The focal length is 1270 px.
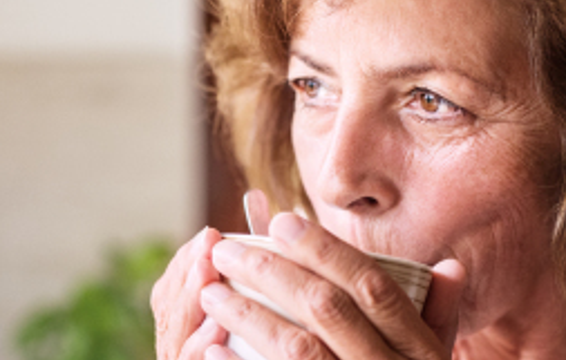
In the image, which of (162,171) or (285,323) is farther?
(162,171)

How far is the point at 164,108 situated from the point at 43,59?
0.72 ft

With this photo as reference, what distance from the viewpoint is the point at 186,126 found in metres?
2.16

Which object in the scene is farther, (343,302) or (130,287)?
(130,287)

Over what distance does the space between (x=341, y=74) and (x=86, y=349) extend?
118 cm

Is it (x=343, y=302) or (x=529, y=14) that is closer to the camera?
(x=343, y=302)

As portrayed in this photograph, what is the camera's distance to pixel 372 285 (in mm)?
696

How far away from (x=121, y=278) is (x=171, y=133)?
0.28 metres

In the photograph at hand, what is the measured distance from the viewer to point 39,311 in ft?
7.00

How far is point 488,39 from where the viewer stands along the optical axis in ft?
2.73

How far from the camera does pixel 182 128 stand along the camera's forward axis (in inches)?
85.1

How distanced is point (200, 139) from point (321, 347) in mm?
1532

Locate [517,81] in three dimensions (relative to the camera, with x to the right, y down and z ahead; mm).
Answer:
(153, -64, 849)

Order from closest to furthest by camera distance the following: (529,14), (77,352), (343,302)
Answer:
1. (343,302)
2. (529,14)
3. (77,352)

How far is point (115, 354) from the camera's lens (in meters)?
1.96

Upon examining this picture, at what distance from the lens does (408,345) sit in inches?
28.2

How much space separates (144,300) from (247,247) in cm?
136

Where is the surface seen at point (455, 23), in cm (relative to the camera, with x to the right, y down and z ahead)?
(11, -10, 83)

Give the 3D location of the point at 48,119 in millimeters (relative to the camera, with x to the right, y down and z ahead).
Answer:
(-398, -103, 2146)

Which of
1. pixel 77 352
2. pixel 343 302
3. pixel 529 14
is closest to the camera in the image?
pixel 343 302

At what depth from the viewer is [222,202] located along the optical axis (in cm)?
228

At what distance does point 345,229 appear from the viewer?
854 millimetres

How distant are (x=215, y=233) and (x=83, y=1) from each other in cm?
147
